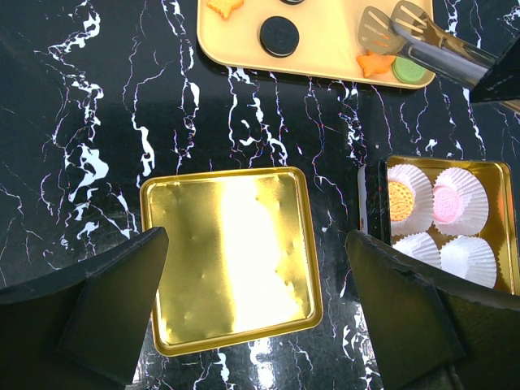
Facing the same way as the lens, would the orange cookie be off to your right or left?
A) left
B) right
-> B)
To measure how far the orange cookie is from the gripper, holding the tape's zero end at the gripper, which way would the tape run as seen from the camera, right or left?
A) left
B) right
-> B)
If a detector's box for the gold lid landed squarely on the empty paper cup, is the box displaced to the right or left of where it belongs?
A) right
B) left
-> A)
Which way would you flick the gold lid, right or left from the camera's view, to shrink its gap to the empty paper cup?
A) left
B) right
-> B)
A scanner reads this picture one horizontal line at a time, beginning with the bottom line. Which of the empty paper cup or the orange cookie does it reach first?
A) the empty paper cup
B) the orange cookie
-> A)
